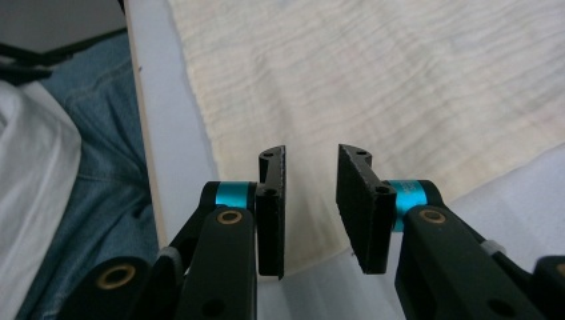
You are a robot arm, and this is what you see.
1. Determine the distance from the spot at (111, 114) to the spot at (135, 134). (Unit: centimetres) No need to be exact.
3 centimetres
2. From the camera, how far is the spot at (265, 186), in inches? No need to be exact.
3 inches
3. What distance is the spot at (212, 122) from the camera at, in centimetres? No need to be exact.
16 centimetres
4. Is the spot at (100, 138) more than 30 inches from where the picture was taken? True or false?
false
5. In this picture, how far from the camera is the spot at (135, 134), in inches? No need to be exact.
12 inches
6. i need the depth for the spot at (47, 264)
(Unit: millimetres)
210 millimetres
